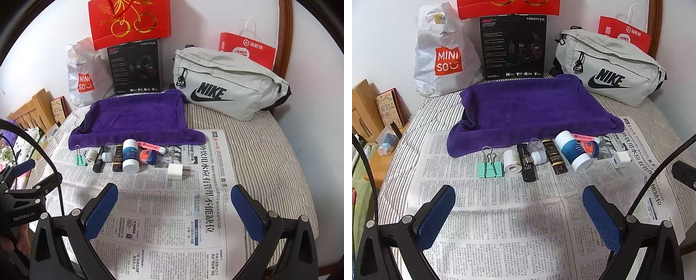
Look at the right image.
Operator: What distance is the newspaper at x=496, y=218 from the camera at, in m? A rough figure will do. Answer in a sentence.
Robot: The camera is separated from the newspaper at x=496, y=218 by 0.20 m.
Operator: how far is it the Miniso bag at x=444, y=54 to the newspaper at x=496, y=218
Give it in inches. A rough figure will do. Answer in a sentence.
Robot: The Miniso bag at x=444, y=54 and the newspaper at x=496, y=218 sit about 17 in from each other.
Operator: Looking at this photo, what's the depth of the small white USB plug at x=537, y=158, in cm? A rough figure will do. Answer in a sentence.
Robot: The small white USB plug at x=537, y=158 lies at roughly 26 cm from the camera.
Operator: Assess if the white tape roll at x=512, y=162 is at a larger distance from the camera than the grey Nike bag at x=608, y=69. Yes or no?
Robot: no
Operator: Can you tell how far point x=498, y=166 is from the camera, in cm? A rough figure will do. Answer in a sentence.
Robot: The z-distance from the camera to point x=498, y=166 is 25 cm.
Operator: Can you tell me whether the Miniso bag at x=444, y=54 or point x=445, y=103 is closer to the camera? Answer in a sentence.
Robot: Depth-wise, of the Miniso bag at x=444, y=54 and point x=445, y=103, the nearer is the Miniso bag at x=444, y=54.
